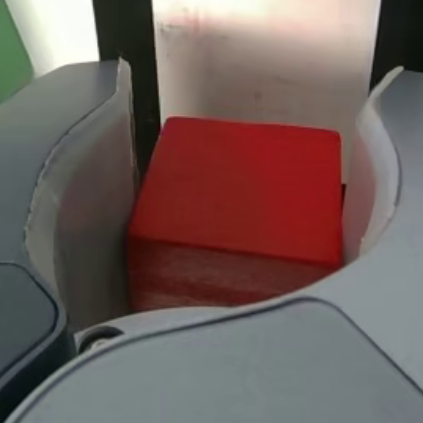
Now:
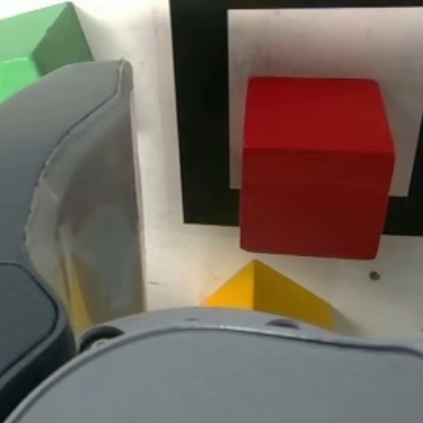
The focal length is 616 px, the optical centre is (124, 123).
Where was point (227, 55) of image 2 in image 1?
[151, 17]
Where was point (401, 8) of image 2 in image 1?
out of view
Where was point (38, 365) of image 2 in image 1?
on the gripper
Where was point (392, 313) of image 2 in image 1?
hidden
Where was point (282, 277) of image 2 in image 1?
hidden
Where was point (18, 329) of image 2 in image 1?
on the gripper
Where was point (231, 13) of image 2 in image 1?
out of view
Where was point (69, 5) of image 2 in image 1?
out of view
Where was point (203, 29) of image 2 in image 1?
out of view
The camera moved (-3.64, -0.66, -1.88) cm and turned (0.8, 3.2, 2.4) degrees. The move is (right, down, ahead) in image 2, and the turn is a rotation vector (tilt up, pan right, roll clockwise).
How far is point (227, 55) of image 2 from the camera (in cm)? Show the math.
In image 1: (151, 17)
Lens distortion: small
Corrected for the turn = (151, 17) rotated by (-0.8, -3.2, -2.4) degrees = (112, 26)
Disparity in x = 112 − 227 = -115 px
Pixels from centre = 112 − 124 = -12 px
Depth = (focal length × move right − pixels from centre × move ahead) / disparity = (616 × (-3.64) − (-12) × (-1.88)) / (-115) = (-2242.24 − 22.56) / (-115) = -2264.8 / (-115) = 19.7 cm
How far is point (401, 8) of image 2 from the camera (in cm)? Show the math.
In image 1: out of view, so can't triangulate
Depth by eye ≈ 18.0 cm
